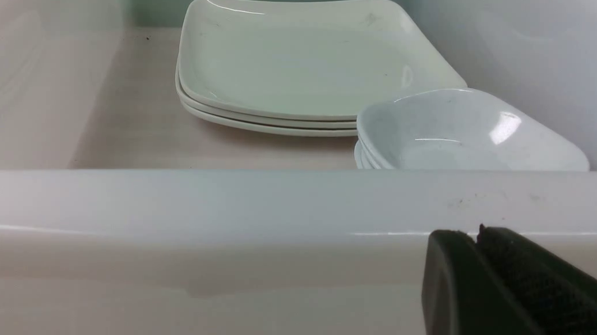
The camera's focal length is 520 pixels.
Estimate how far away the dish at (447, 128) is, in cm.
35.0
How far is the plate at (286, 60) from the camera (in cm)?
45.8
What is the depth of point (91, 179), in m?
0.14
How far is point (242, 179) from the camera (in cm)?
14.6
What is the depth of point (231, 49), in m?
0.51
